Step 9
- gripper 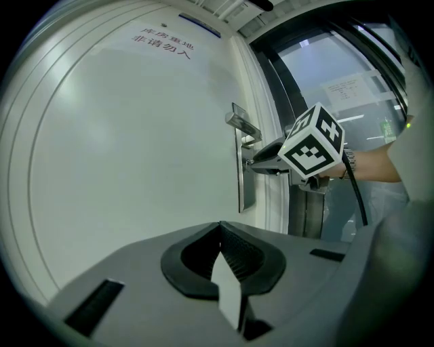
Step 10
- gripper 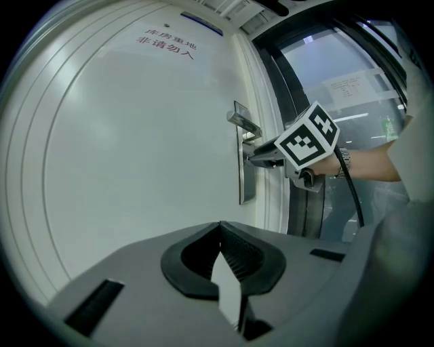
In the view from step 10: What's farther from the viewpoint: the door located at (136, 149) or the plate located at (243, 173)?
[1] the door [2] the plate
2
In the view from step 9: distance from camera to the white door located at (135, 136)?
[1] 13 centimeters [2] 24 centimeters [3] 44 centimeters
1
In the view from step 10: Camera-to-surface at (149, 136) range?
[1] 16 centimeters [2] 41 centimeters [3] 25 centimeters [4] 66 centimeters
1
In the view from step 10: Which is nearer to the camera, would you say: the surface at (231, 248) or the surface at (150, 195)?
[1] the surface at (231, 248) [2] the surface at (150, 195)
1
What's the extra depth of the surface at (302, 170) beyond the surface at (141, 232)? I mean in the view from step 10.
2 centimeters
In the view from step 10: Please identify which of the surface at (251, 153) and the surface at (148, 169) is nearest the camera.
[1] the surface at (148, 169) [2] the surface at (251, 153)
1
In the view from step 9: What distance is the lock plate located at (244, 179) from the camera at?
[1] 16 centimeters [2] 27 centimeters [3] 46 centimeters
2
